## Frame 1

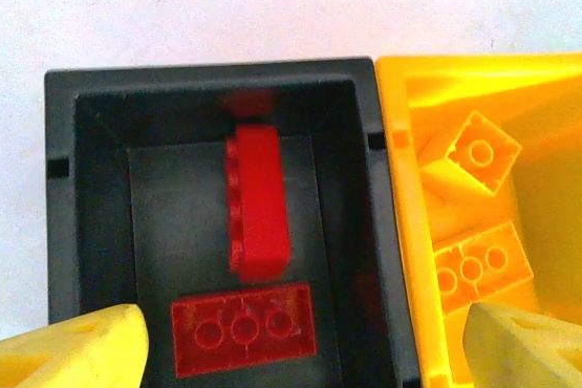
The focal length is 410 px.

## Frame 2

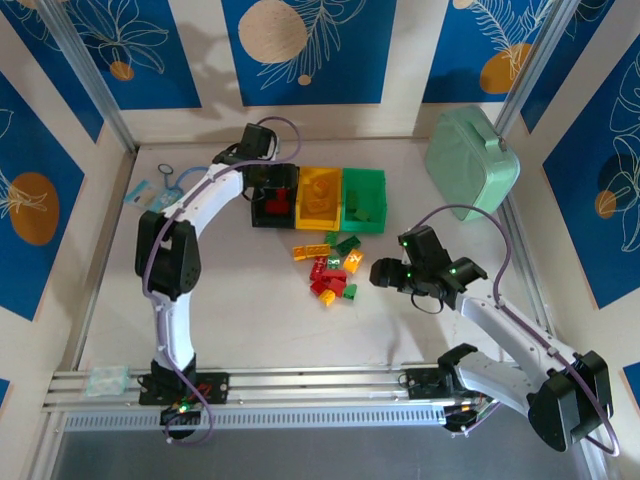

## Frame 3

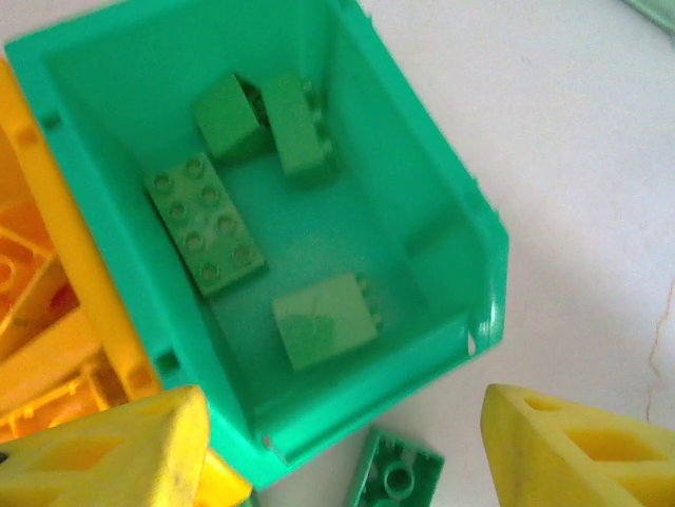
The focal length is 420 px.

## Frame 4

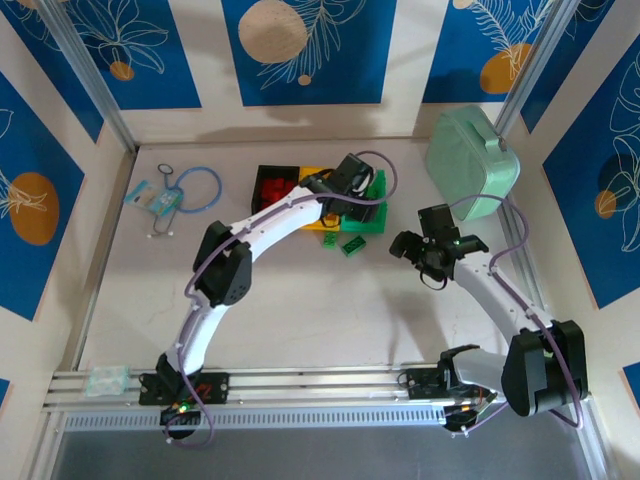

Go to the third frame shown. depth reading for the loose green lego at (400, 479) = 0.18 m
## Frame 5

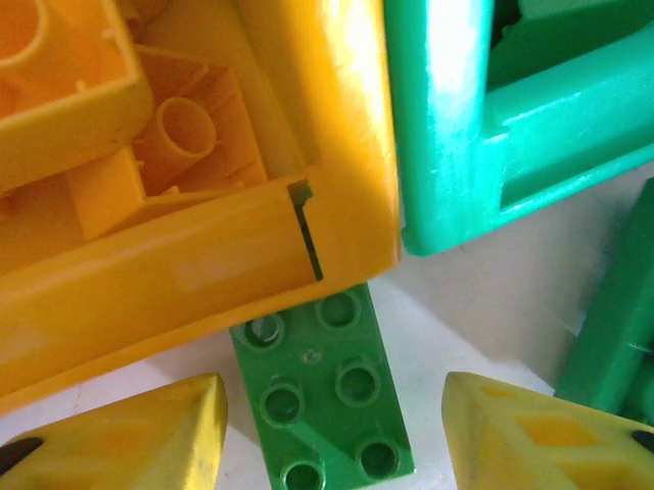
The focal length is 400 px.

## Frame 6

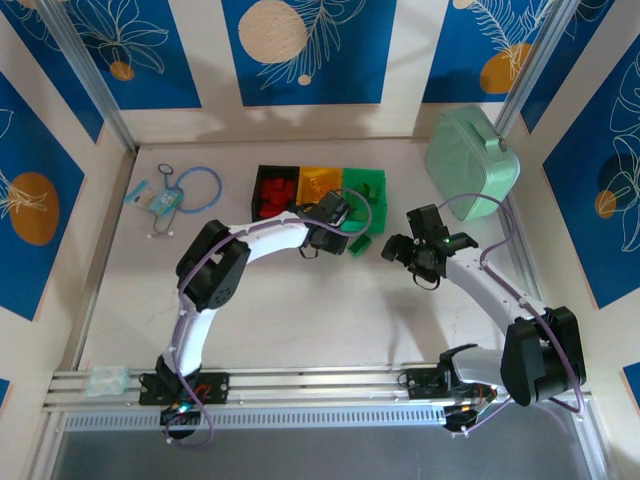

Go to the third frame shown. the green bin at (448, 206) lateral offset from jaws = right 0.04 m
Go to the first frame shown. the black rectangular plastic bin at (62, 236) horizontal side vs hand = left
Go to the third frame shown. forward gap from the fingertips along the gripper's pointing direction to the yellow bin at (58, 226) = 0.05 m
